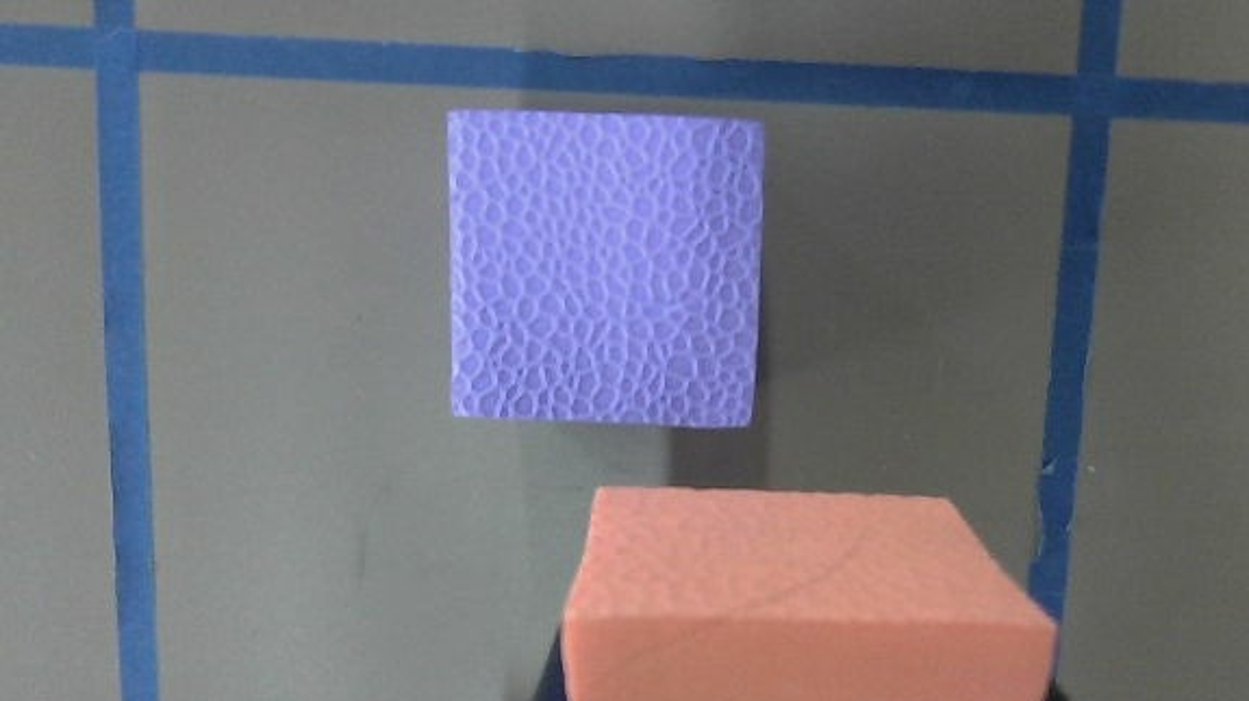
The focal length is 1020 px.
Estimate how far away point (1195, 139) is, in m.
0.252
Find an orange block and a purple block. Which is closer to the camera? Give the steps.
Orange block: at (809, 676), depth: about 11.9 cm
Purple block: at (604, 231), depth: about 18.9 cm
Comparison: 11.9 < 18.9
Answer: orange block
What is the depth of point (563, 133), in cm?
18.6
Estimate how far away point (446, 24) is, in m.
0.244
